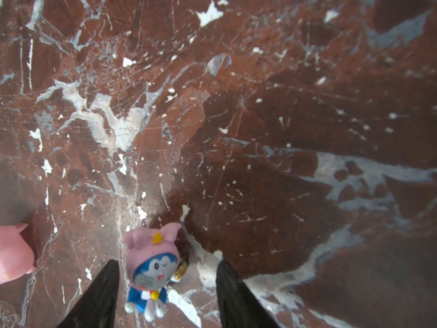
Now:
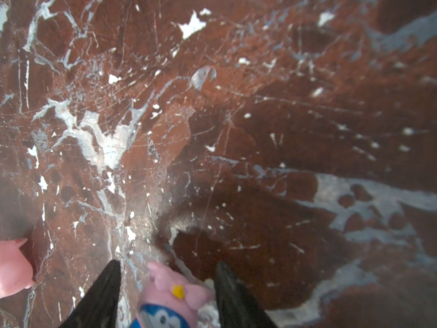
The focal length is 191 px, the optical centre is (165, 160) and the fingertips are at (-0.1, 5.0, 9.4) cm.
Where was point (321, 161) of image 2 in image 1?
[322, 141]
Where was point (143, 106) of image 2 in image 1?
[158, 90]
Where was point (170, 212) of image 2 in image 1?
[182, 190]
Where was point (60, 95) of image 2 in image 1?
[69, 76]
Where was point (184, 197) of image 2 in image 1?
[196, 176]
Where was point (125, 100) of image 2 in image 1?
[140, 83]
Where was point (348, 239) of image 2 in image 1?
[341, 207]
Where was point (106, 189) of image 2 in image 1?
[117, 171]
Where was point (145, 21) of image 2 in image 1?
[162, 7]
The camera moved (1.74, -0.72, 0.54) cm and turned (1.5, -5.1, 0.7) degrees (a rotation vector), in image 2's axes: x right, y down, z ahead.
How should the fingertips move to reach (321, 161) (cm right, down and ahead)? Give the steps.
In image 1: (322, 141)
Lens distortion: small
Without the rotation = (322, 141) rotated by (-1.5, 5.1, -0.7) degrees = (352, 142)
Disparity in x = 352 - 321 = 31 px
Pixels from centre = 352 - 165 = 187 px
Depth = (focal length * move right - pixels from centre * move ahead) / disparity = (191 * 1.74 - 187 * 0.54) / 31 = (332.34 - 100.98) / 31 = 231.36 / 31 = 7.5 cm
Right of the camera = (x - centre x) * depth / focal length = (321 - 165) * 7.5 / 191 = 6.1 cm
Down from the camera = (y - centre y) * depth / focal length = (161 - 160) * 7.5 / 191 = 0.0 cm
Offset = (right, down, depth) - fingertips = (6.1, 0.0, 7.5) - (-0.1, 5.0, 9.4) = (6.2, -5.0, -1.9) cm
Between the fingers? no
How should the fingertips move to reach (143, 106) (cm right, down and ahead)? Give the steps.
In image 1: (158, 90)
Lens distortion: small
Without the rotation = (158, 90) rotated by (-1.5, 5.1, -0.7) degrees = (174, 96)
Disparity in x = 174 - 143 = 31 px
Pixels from centre = 174 - 165 = 9 px
Depth = (focal length * move right - pixels from centre * move ahead) / disparity = (191 * 1.74 - 9 * 0.54) / 31 = (332.34 - 4.86) / 31 = 327.48 / 31 = 10.6 cm
Right of the camera: about -1.2 cm
Down from the camera: about -2.7 cm
Offset = (right, down, depth) - fingertips = (-1.2, -2.7, 10.6) - (-0.1, 5.0, 9.4) = (-1.1, -7.7, 1.2) cm
Between the fingers? no
